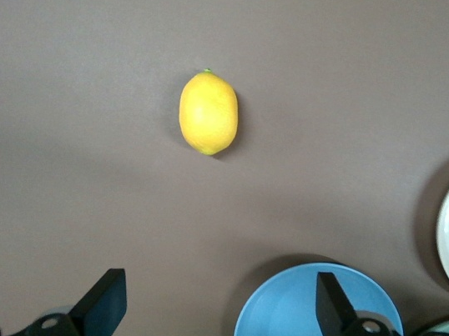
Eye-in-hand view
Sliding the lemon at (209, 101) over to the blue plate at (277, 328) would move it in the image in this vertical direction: down.
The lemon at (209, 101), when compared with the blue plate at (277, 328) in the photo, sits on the left.
